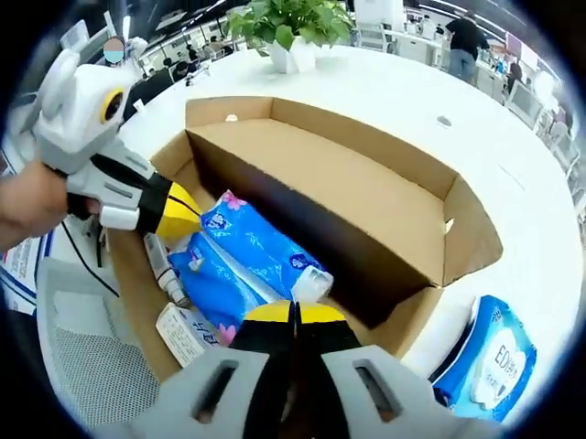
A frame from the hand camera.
* **broad white table in frame:** True.
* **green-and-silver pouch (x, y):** Not in frame.
